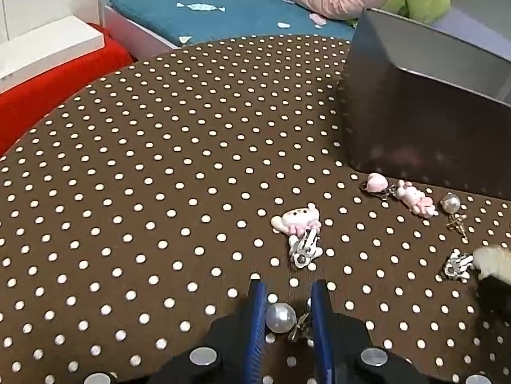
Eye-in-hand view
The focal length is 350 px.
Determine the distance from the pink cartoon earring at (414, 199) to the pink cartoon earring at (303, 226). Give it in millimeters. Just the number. 68
